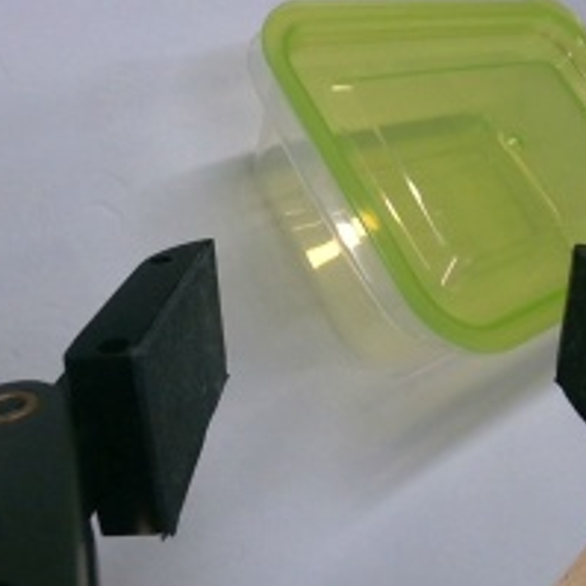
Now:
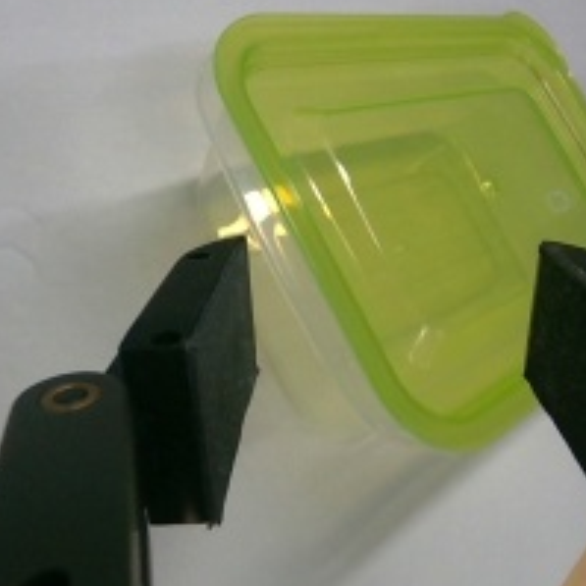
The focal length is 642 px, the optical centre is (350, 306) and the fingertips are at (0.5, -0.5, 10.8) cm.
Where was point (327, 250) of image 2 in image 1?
[377, 213]
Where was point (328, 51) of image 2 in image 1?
[362, 33]
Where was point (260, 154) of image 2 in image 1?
[314, 130]
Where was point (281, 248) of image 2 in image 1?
[335, 210]
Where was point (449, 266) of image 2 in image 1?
[490, 228]
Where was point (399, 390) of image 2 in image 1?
[451, 322]
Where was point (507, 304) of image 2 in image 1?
[549, 263]
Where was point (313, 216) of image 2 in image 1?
[363, 183]
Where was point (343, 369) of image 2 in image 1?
[395, 309]
